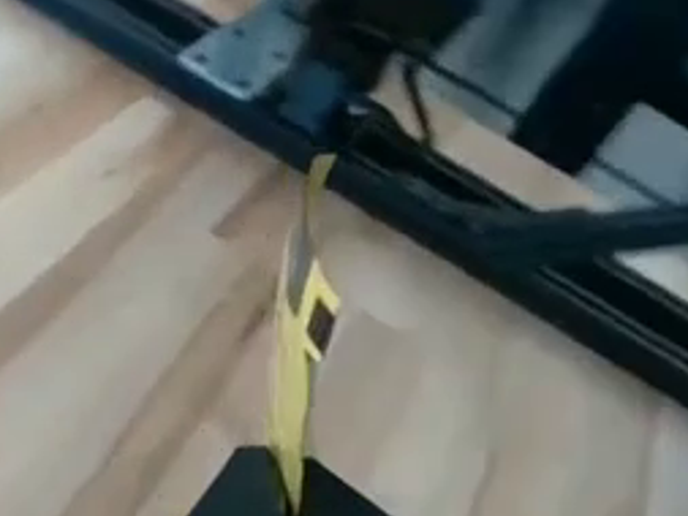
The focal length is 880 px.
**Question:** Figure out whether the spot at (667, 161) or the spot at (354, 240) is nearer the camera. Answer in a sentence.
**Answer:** It's the spot at (354, 240).

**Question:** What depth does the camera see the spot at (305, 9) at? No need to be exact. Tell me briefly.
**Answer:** Estimated at 0.50 m.

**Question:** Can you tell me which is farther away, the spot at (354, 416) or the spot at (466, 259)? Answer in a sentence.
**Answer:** The spot at (466, 259) sits farther back.

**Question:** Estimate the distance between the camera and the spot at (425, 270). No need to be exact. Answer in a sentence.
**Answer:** I'd say 0.53 m.

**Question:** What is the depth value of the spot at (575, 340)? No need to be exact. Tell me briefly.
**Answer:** Looks like 0.54 m.

